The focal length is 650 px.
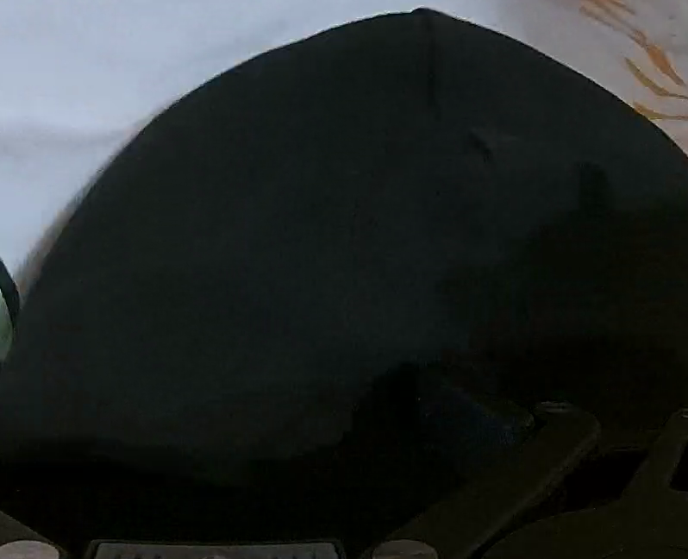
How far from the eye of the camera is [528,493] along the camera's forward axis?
8.1 cm

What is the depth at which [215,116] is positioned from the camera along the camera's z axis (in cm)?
15.9

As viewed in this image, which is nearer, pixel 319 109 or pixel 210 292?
pixel 210 292

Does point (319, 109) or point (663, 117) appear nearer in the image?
point (319, 109)

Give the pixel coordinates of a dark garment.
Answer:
(393, 232)

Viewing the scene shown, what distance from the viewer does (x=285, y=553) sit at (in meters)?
0.068

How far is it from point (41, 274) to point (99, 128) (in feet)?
0.170

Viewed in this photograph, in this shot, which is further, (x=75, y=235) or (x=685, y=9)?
(x=685, y=9)

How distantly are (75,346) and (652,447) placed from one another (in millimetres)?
104

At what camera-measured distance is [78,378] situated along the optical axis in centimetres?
11.3

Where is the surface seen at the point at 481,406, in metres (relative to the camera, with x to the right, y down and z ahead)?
(0.026, 0.023, 0.116)

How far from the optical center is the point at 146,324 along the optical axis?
0.410 ft

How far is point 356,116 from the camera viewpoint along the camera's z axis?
0.170 metres

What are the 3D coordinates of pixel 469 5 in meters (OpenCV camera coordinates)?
(0.060, -0.119, 0.264)

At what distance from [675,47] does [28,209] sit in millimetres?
432

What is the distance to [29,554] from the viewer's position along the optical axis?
61mm

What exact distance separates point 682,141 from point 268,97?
228 millimetres

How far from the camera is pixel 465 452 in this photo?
11.7 centimetres
